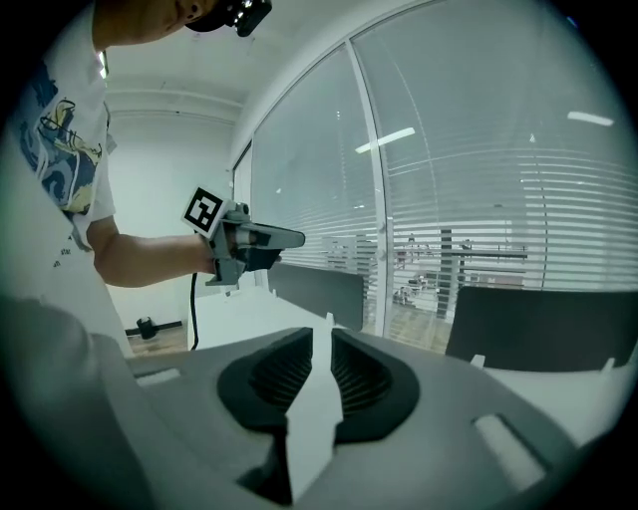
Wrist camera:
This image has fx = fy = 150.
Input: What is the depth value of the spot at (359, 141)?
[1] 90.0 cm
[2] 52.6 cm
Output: [2]
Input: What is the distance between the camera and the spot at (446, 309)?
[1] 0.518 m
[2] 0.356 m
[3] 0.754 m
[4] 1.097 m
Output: [2]
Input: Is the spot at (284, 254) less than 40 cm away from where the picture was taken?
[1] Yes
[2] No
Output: [2]
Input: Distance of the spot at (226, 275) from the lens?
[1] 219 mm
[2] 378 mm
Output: [1]
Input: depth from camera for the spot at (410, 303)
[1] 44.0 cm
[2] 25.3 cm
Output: [1]
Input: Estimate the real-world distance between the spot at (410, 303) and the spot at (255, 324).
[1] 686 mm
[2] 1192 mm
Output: [1]
